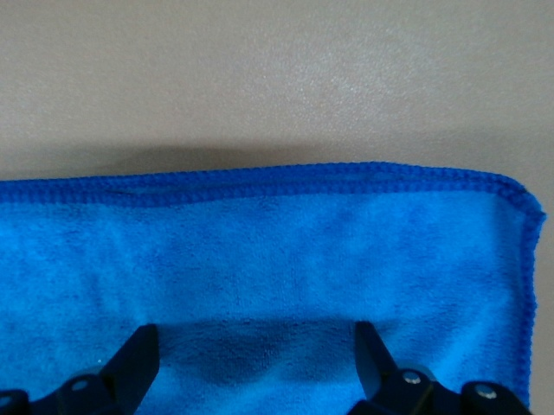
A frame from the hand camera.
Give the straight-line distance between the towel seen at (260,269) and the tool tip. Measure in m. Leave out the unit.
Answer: 0.040
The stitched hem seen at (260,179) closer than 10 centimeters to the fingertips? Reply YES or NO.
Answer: YES
